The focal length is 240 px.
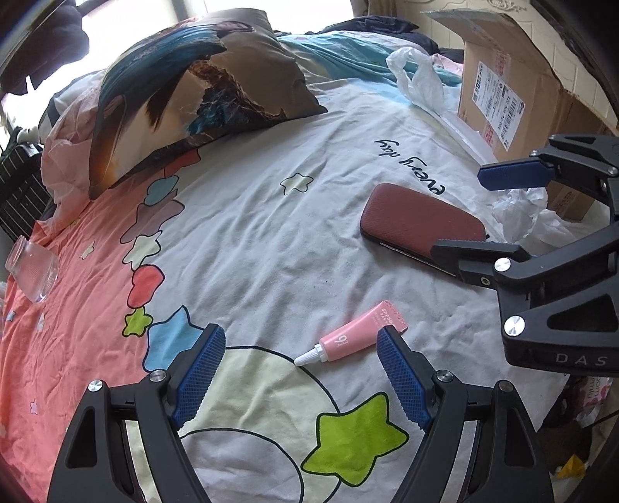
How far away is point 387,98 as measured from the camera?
1.152ft

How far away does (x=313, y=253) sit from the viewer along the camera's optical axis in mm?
181

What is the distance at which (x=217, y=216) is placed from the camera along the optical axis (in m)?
0.223

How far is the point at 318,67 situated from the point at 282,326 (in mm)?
571

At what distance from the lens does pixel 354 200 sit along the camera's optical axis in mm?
202

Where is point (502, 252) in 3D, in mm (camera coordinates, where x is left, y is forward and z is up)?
(-79, 68, 5)

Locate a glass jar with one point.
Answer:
(33, 271)

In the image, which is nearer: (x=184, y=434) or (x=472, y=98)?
(x=184, y=434)

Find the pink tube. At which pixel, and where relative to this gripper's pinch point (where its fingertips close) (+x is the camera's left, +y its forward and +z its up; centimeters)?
[358,337], offset (-3.5, 0.7, -0.9)

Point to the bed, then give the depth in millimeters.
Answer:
(252, 240), 197 millimeters

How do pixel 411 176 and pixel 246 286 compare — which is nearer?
pixel 246 286

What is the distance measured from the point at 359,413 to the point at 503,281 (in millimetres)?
104

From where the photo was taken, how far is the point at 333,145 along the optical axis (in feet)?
0.846

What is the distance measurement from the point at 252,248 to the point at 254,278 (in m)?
0.028

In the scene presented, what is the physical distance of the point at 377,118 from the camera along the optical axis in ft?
0.966

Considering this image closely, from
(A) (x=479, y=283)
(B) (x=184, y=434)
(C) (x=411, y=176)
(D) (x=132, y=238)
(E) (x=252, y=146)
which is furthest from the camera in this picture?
(E) (x=252, y=146)

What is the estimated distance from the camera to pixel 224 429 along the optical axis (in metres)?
0.120

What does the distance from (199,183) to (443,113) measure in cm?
36.8

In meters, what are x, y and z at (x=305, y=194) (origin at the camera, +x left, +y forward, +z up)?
(-0.004, 0.216, 0.066)

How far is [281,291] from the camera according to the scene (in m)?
0.169
